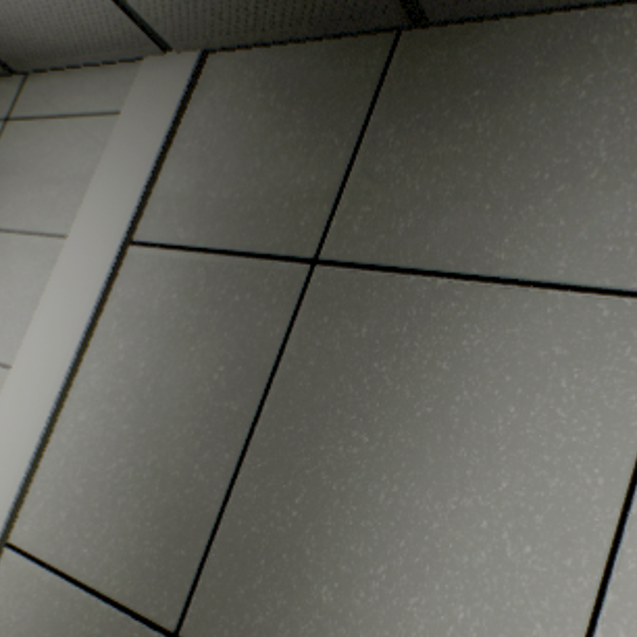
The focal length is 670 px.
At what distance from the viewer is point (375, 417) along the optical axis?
1494 mm

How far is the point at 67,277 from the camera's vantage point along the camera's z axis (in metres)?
2.36

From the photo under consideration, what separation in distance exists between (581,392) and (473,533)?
1.16ft

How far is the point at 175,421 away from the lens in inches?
72.8

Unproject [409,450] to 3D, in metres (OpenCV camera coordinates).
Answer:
(0.20, 0.29, 1.41)

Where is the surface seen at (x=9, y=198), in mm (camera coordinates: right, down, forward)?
(-1159, -419, 2843)

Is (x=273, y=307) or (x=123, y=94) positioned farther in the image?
(x=123, y=94)

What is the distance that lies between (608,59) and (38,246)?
6.44 ft

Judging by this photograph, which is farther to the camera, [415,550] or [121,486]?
[121,486]

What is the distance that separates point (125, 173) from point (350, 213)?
953 mm

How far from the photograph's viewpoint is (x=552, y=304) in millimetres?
1366

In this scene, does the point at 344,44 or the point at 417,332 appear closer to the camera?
the point at 417,332

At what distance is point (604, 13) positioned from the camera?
161cm

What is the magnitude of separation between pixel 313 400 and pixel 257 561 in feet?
1.32

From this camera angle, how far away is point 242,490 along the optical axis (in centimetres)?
162

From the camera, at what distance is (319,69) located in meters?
2.11

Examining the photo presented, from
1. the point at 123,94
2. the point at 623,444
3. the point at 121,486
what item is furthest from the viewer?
the point at 123,94

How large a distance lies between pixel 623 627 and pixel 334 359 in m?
0.88

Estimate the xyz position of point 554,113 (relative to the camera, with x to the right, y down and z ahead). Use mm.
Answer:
(548, -455, 1571)

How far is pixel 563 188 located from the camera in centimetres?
147

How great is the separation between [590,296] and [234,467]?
0.94 m

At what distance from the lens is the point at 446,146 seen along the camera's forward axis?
5.62ft

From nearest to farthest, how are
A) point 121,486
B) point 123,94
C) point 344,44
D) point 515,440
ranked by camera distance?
point 515,440, point 121,486, point 344,44, point 123,94
